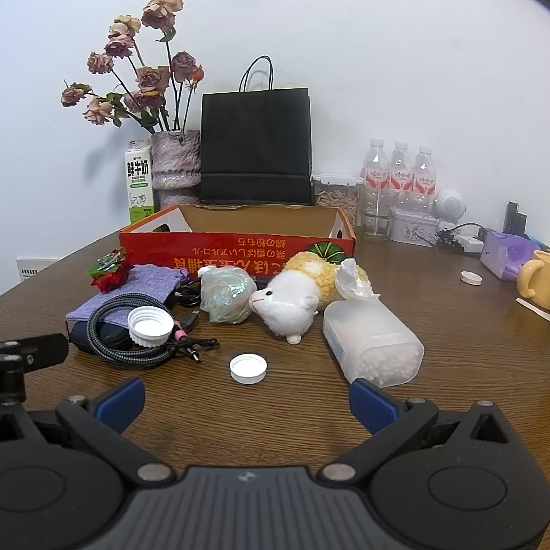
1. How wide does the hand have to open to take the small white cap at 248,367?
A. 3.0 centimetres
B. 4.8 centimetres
A
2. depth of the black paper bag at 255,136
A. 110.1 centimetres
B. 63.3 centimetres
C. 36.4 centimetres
B
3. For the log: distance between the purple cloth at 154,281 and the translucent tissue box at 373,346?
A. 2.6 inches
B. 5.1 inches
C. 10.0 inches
C
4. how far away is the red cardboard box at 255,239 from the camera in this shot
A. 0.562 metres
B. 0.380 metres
B
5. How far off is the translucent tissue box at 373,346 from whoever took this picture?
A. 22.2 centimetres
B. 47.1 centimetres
A
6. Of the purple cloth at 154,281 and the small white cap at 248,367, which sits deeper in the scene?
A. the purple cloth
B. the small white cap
A
